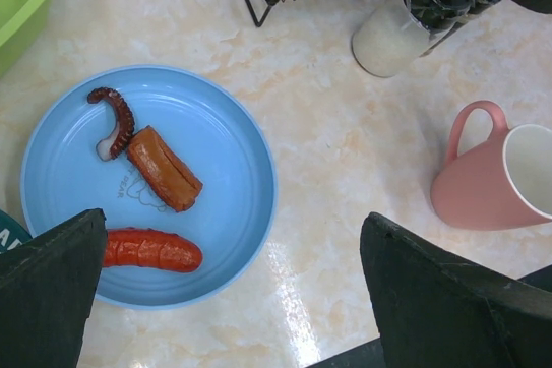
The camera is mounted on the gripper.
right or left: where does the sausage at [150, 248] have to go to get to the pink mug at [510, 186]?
Right
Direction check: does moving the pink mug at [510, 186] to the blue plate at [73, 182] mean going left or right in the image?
Left
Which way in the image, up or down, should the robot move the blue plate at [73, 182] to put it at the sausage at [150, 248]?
Down
